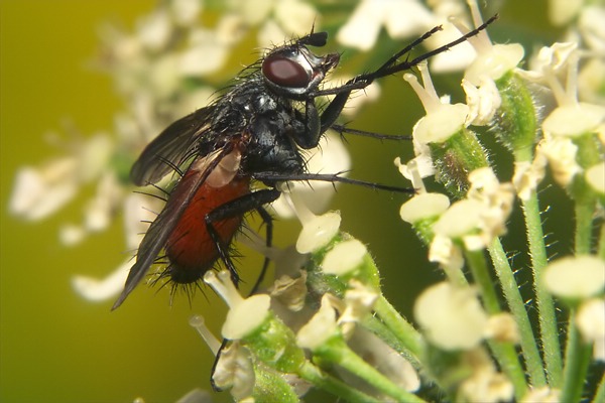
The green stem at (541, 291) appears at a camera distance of 3.9 cm.
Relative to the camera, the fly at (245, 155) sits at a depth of 4.7 cm.
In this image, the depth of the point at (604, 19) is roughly 5.0 cm.
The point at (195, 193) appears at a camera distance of 4.5 cm.
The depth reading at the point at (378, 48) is 5.3 cm.
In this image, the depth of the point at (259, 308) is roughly 3.9 cm.
